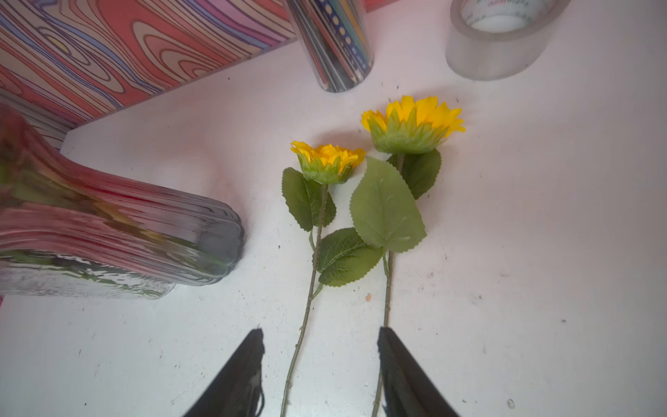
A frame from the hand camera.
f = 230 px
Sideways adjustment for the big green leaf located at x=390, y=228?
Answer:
Right: 6.4 centimeters
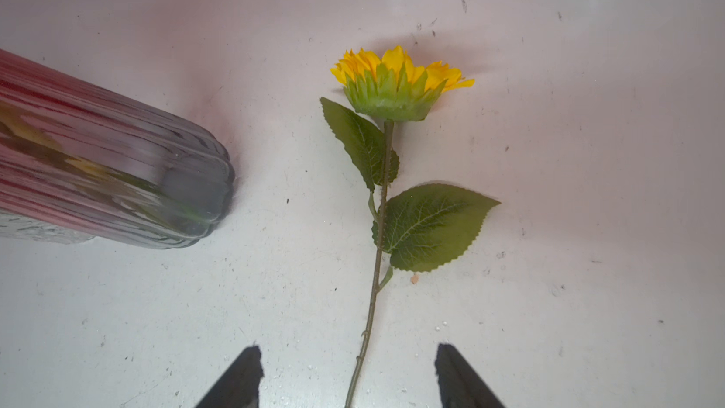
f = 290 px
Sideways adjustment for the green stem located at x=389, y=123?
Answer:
Right: 2.7 centimeters
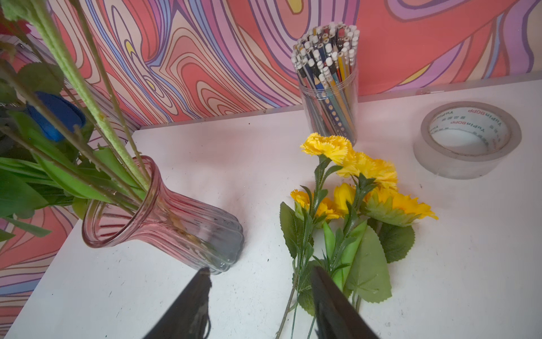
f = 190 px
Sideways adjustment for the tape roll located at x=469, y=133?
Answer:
Right: 32.4 centimeters
